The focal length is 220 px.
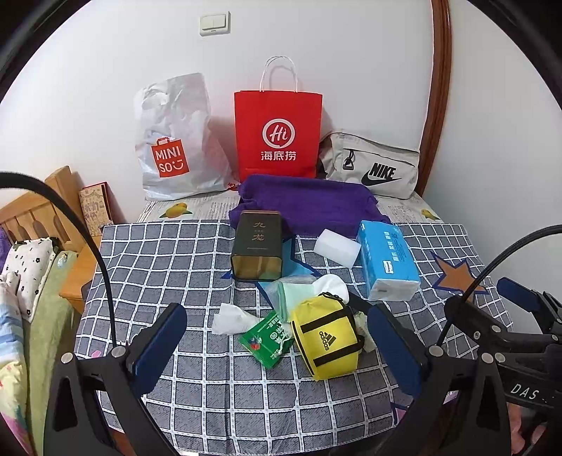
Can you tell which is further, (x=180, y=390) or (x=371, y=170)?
(x=371, y=170)

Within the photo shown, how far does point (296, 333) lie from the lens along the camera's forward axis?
25.9 cm

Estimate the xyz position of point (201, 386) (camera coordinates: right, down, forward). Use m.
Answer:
(-0.099, 0.186, 0.224)

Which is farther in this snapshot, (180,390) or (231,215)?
(231,215)

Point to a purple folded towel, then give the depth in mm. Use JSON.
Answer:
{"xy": [309, 203], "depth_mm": 538}

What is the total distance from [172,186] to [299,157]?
13.90 inches

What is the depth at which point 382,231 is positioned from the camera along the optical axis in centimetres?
38.0

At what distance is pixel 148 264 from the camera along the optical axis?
1.217 feet

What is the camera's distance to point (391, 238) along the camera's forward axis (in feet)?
1.193

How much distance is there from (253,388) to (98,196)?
0.862 meters

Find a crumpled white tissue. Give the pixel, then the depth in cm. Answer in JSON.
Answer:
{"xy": [230, 317], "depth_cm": 27.0}

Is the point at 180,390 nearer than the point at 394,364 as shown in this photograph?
No

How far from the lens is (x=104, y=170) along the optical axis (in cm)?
60.0

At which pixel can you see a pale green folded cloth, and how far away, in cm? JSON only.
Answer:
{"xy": [295, 293], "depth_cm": 31.4}

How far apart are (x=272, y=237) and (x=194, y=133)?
31.2cm

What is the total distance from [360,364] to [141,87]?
89.2 cm

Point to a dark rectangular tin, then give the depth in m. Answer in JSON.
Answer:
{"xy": [258, 247], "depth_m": 0.332}

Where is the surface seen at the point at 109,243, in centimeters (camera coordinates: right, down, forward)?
(-38.9, 0.0, 39.0)

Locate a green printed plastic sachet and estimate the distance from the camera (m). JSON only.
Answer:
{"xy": [269, 339], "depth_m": 0.266}

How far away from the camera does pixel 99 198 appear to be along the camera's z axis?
0.620m

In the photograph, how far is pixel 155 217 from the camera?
0.484 metres

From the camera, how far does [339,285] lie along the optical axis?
0.997ft
